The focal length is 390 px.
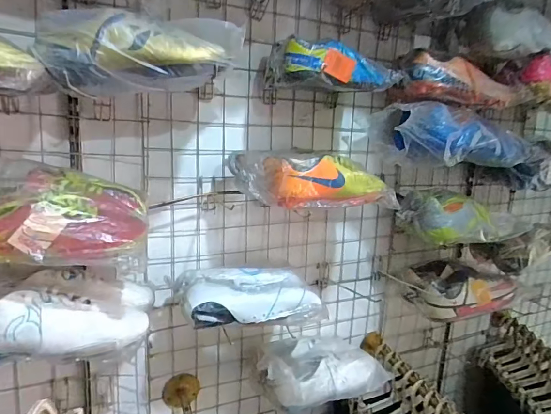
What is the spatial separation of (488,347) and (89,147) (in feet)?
3.859

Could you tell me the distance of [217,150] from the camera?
0.749m

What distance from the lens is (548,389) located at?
1.061 metres

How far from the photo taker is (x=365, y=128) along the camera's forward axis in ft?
2.802

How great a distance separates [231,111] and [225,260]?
29.7 cm

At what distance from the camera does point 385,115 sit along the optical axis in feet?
2.654

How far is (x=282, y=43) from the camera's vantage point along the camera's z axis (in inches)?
26.10

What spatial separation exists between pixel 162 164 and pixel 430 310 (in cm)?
66.3

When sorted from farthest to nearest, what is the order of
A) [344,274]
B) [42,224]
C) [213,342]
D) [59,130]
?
[344,274], [213,342], [59,130], [42,224]

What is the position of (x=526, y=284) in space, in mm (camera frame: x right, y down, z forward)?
(824, 254, 1277)

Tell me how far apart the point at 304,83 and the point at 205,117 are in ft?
0.652

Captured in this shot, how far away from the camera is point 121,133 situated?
2.215 feet

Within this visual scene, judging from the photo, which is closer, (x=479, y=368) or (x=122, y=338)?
(x=122, y=338)

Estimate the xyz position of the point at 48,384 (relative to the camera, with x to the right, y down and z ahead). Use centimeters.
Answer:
(-41.2, 32.1, 70.4)

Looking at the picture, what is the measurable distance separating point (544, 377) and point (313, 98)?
3.251 feet

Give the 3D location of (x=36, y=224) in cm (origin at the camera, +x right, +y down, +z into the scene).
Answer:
(-29.8, 2.1, 48.4)

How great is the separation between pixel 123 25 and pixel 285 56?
10.31 inches

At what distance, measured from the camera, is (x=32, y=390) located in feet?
2.272

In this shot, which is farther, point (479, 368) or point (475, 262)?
point (479, 368)

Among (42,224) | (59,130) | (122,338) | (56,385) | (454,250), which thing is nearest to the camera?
(42,224)

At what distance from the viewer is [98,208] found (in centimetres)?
54.6

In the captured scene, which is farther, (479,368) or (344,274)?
(479,368)

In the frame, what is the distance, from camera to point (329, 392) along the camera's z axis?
75.1 centimetres
